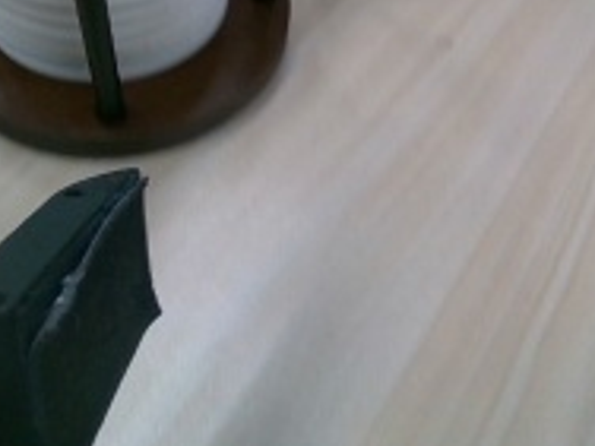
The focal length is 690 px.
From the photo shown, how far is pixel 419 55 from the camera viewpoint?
0.728 feet

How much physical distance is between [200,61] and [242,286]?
2.67 inches

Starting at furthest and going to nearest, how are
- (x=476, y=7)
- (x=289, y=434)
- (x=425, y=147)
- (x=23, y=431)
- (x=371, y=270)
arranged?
(x=476, y=7) > (x=425, y=147) > (x=371, y=270) > (x=289, y=434) > (x=23, y=431)

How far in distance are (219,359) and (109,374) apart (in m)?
0.079

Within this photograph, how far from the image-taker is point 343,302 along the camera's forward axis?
6.96 inches

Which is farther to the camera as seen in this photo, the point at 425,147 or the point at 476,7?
the point at 476,7

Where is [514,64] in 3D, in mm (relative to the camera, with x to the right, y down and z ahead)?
(73, -53, 224)

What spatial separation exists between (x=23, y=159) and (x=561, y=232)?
151mm

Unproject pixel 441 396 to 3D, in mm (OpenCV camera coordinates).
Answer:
(35, 41, 167)

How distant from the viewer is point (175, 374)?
0.538ft

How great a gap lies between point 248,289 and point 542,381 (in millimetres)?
77

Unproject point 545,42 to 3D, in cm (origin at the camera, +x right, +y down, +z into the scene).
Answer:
(8.7, -6.3, 23.1)

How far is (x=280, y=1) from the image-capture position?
8.41 inches

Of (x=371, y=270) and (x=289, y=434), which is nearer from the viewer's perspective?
(x=289, y=434)

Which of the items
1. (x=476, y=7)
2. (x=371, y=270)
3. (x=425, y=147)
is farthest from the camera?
(x=476, y=7)

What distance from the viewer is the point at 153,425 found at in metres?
0.158

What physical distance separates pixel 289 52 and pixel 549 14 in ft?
0.320

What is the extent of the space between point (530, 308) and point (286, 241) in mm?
67

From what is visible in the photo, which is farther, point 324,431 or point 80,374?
point 324,431

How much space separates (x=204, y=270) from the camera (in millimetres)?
178

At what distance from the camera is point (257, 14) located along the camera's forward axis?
21.0 centimetres

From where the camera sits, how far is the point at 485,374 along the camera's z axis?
170 mm

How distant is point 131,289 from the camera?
0.096 m
